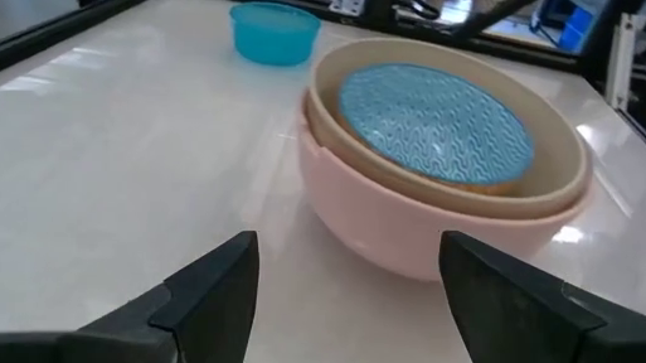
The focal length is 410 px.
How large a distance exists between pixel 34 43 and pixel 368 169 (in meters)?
0.430

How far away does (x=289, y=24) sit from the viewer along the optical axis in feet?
1.762

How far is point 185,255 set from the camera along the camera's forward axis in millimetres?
255

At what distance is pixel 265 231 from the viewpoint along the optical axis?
287 millimetres

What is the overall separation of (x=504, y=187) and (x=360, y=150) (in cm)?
8.6

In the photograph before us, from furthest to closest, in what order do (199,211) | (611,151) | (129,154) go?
(611,151) → (129,154) → (199,211)

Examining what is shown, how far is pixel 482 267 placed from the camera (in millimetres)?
84

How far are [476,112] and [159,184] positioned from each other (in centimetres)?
23.5

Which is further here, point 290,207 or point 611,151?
point 611,151

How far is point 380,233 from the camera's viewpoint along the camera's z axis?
8.54 inches

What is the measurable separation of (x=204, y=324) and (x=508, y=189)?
0.670 ft

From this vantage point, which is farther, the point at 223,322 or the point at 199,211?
the point at 199,211

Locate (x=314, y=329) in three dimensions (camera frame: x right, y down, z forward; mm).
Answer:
(-5, 84, 231)

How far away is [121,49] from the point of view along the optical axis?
481mm

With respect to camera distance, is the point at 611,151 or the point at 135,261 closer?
the point at 135,261

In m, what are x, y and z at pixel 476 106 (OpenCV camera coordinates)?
(0.105, -0.051, 0.280)

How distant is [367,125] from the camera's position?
9.49 inches

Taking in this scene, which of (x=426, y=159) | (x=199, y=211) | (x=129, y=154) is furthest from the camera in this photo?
(x=129, y=154)

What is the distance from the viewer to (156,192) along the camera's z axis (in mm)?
297

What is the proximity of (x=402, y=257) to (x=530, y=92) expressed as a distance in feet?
0.520

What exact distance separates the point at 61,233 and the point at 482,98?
0.956 feet

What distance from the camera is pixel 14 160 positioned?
0.295m

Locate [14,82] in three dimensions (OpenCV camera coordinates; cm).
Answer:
(-29.8, -9.5, 38.1)
